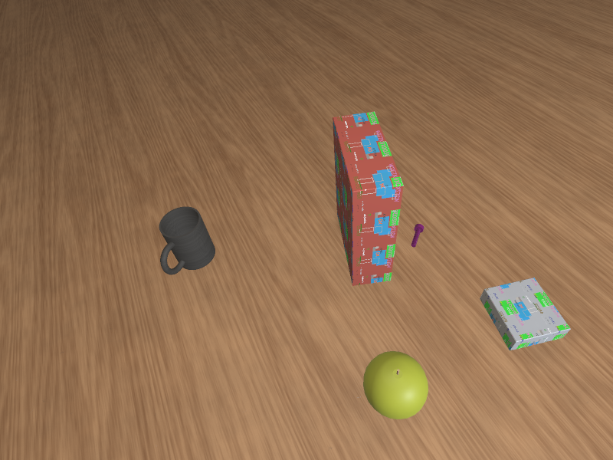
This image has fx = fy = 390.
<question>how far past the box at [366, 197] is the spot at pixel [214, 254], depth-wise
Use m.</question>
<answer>approx. 0.209 meters</answer>
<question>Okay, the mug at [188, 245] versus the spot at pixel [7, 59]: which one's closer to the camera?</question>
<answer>the mug at [188, 245]</answer>
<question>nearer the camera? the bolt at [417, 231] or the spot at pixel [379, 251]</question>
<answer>the spot at pixel [379, 251]</answer>
